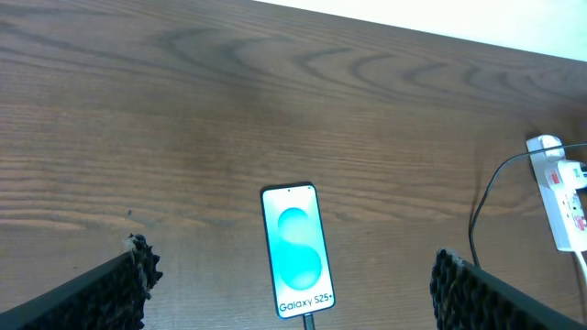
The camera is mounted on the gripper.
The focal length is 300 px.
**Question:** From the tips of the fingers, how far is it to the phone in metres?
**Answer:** roughly 0.289 meters

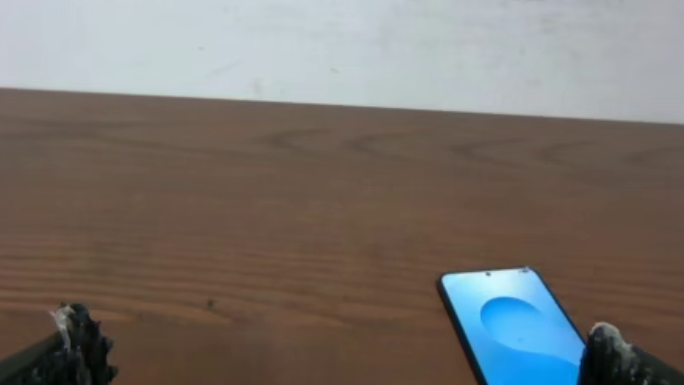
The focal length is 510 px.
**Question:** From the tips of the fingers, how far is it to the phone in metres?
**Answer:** roughly 0.247 meters

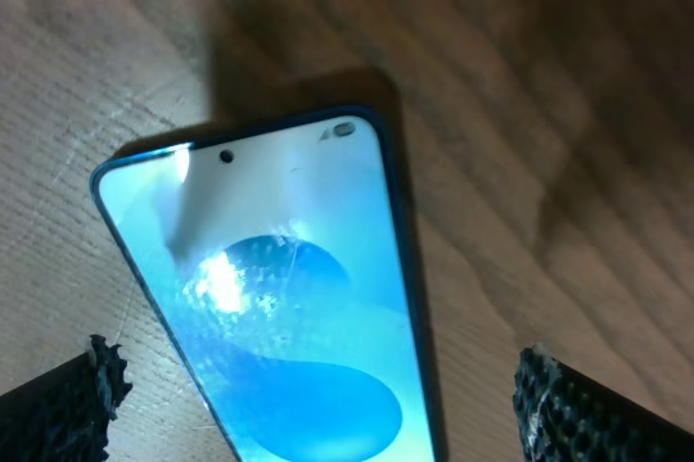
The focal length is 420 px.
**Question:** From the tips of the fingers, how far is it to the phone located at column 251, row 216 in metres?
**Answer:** roughly 0.043 meters

